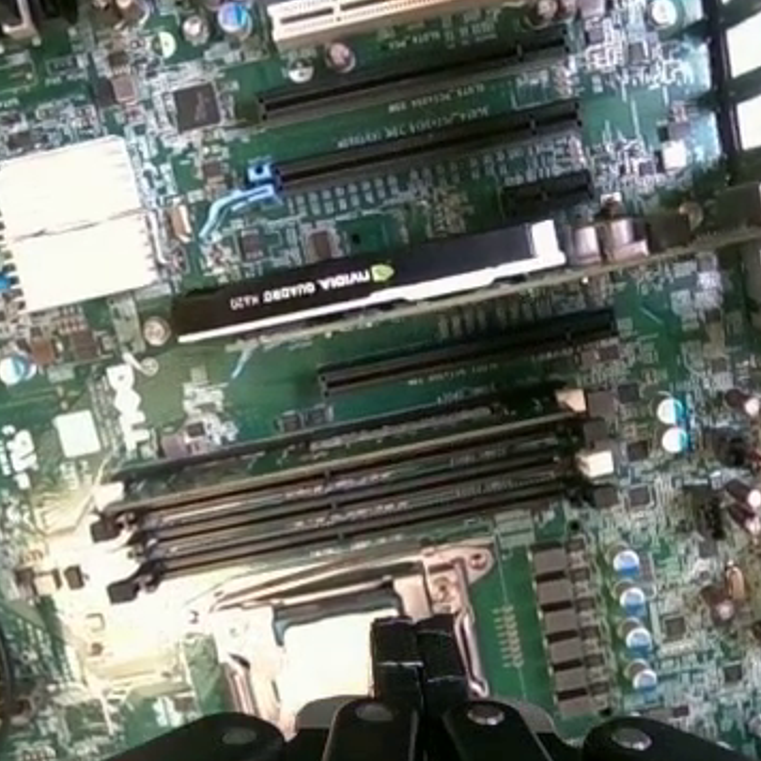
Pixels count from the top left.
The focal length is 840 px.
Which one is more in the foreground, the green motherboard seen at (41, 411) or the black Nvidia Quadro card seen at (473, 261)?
The black Nvidia Quadro card.
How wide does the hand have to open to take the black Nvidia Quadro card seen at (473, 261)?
1.1 cm.
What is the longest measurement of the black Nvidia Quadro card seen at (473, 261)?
8.8 cm.
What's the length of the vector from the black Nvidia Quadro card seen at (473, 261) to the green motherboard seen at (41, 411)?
15.1 cm.
